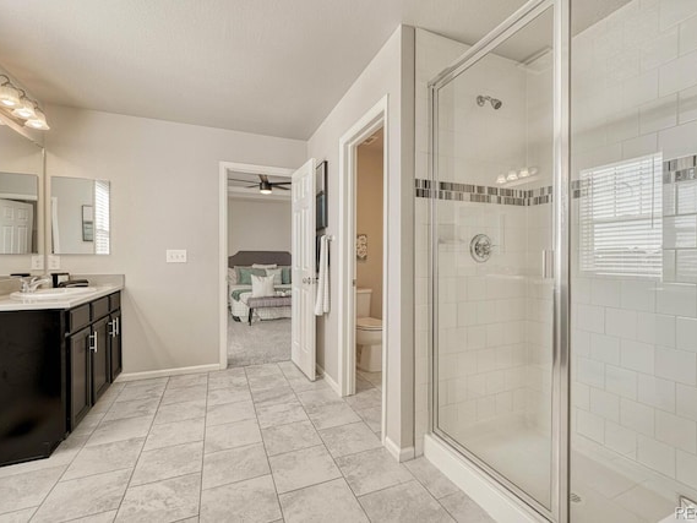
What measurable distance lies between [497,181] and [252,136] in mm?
2594

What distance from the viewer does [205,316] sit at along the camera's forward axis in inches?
138

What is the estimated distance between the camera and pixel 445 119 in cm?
201

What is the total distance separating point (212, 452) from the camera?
205 centimetres

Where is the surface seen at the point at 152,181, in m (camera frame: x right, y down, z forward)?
(-1.81, -0.74, 3.32)

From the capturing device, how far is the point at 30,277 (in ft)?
8.76

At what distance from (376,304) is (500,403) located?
7.39 feet

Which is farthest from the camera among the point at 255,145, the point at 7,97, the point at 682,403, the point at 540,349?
the point at 255,145

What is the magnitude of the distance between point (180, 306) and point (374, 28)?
9.37 feet

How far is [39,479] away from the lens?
1826mm

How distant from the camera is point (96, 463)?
1.95 meters

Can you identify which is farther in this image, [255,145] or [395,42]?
[255,145]

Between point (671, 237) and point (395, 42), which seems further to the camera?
point (395, 42)

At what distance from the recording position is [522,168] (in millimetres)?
1980

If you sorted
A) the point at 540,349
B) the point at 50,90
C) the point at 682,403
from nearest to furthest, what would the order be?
the point at 682,403, the point at 540,349, the point at 50,90

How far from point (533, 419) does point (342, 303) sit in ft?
4.89

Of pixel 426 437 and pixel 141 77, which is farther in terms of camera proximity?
pixel 141 77

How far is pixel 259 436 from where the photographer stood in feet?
7.28

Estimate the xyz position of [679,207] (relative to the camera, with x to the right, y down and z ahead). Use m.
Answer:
(1.49, -0.24, 1.52)

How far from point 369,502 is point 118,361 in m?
2.60

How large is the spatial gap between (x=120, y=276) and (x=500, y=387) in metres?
3.23

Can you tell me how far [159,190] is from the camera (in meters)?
3.34

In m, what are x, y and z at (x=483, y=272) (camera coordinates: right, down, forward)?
(0.80, 0.07, 2.06)
